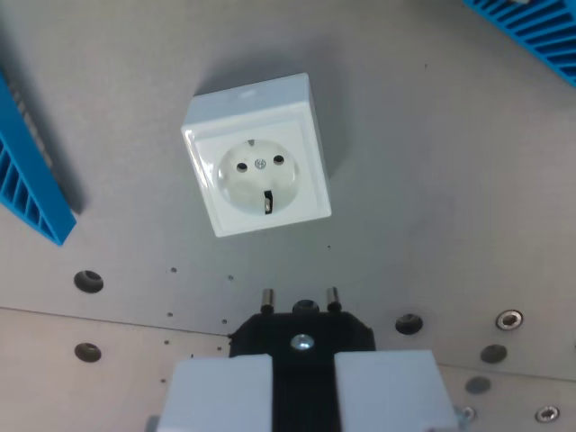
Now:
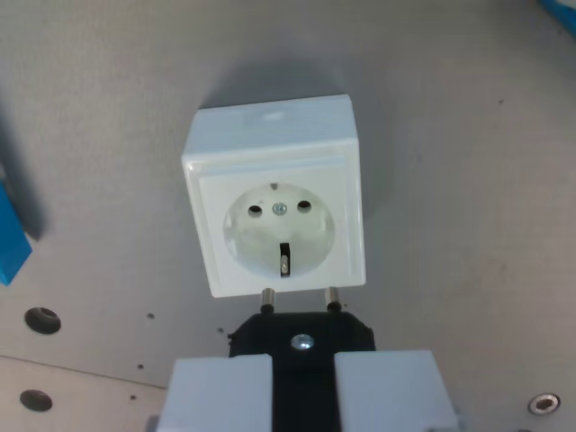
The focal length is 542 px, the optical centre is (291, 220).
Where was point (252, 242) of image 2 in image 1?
[242, 191]
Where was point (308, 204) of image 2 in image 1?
[281, 158]
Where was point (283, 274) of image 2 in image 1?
[266, 212]
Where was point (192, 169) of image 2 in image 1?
[189, 136]
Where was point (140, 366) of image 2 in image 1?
[170, 314]
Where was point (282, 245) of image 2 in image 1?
[265, 192]
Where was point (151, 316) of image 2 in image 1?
[173, 270]
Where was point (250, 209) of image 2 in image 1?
[238, 166]
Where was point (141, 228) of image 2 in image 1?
[159, 196]
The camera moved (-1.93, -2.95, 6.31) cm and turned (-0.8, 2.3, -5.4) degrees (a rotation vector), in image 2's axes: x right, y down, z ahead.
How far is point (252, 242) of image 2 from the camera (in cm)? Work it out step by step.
In image 1: (242, 191)
Lens distortion: small
With the camera's turn undone = (242, 191) rotated by (0.8, -2.3, 5.4) degrees = (223, 178)
Parallax in y = 178 - 242 = -64 px
Pixels from centre = 178 - 220 = -42 px
Depth = (focal length · move down - pixels from centre · move ahead) / parallax = (542 · (-2.95) - (-42) · 6.31) / (-64) = (-1598.9 - (-265.02)) / (-64) = -1333.88 / (-64) = 20.8 cm
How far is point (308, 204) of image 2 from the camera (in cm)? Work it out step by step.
In image 1: (281, 158)
Lens distortion: small
With the camera's turn undone = (281, 158) rotated by (0.8, -2.3, 5.4) degrees = (265, 149)
Parallax in y = 149 - 204 = -55 px
Pixels from centre = 149 - 220 = -71 px
Depth = (focal length · move down - pixels from centre · move ahead) / parallax = (542 · (-2.95) - (-71) · 6.31) / (-55) = (-1598.9 - (-448.01)) / (-55) = -1150.89 / (-55) = 20.9 cm
